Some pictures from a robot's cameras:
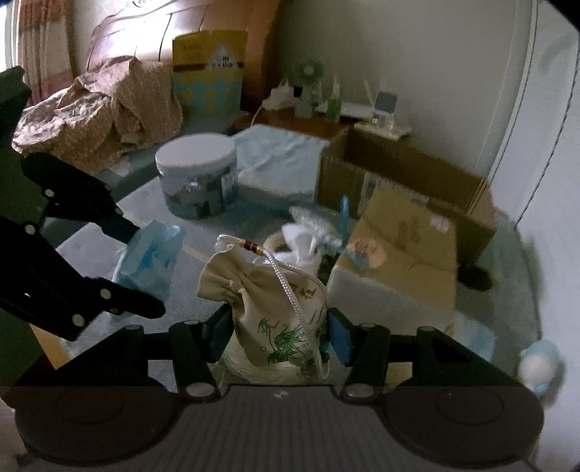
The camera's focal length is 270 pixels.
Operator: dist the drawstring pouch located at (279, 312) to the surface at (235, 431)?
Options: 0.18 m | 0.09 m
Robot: 0.09 m
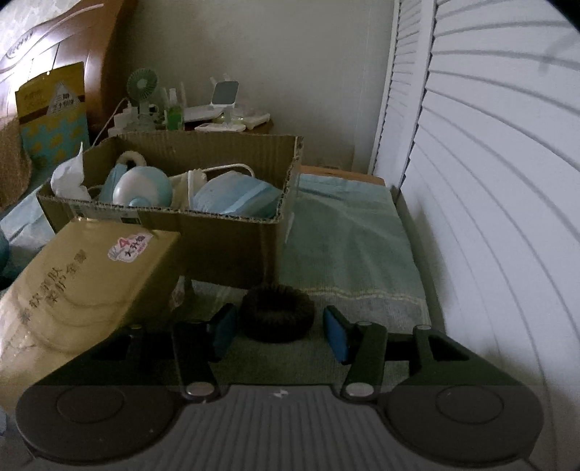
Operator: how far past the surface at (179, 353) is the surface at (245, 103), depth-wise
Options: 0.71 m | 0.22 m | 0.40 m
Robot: 0.71 m
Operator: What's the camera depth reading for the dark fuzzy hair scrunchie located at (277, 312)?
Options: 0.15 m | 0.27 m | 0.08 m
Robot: 0.15 m
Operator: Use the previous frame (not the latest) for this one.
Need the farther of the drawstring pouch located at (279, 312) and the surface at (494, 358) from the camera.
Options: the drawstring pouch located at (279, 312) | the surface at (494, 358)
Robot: the surface at (494, 358)
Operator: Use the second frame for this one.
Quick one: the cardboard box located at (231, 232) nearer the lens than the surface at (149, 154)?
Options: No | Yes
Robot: Yes
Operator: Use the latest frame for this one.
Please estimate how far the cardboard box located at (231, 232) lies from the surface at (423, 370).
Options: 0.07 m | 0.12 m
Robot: 0.12 m
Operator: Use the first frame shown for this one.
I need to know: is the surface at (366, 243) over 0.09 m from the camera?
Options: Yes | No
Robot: Yes
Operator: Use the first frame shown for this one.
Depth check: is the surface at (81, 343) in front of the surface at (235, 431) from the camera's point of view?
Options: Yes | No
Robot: No
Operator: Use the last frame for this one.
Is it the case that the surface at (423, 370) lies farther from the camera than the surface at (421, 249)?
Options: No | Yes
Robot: No
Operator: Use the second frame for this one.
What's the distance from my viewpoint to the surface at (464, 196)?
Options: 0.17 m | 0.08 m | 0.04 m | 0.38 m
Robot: 0.17 m
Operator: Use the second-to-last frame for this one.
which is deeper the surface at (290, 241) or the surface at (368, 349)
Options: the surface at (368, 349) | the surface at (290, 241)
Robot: the surface at (290, 241)
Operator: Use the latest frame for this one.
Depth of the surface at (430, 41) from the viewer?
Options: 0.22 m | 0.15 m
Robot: 0.22 m
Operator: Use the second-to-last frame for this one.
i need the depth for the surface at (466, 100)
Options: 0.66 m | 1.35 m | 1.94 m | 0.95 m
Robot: 0.66 m
